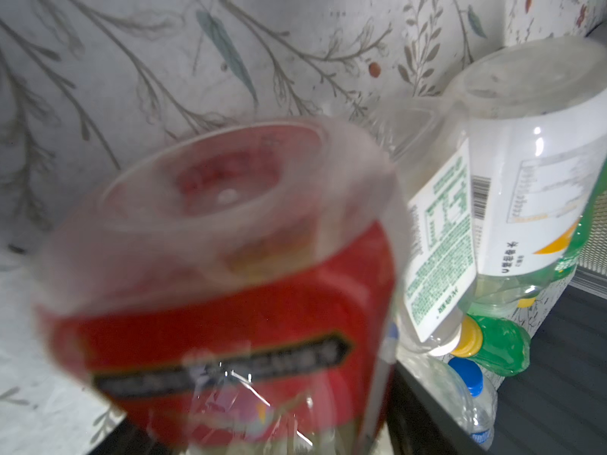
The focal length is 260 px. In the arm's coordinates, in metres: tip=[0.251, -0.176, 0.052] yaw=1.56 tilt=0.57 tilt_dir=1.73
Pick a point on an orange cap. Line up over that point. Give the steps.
Orange cap: pixel (471, 337)
Where the gripper would land: (241, 314)
Error right in the picture ≈ 0.152 m
Error up in the picture ≈ -0.052 m
Picture right, in the arm's axes = (cos(yaw), sin(yaw)) = (cos(1.56), sin(1.56)) = (0.011, 1.000)
Picture up, in the arm's axes = (-sin(yaw), cos(yaw)) = (-1.000, 0.011)
Move = error right × picture right + error up × picture up = 0.152 × (0.011, 1.000) + (-0.052) × (-1.000, 0.011) = (0.054, 0.151) m
Target = tip + move = (0.251, -0.176) + (0.054, 0.151) = (0.305, -0.025) m
Distance to move = √(0.054² + 0.151²) = 0.160 m
Lined up already (within 0.02 m)? 0.160 ≥ 0.02, so no
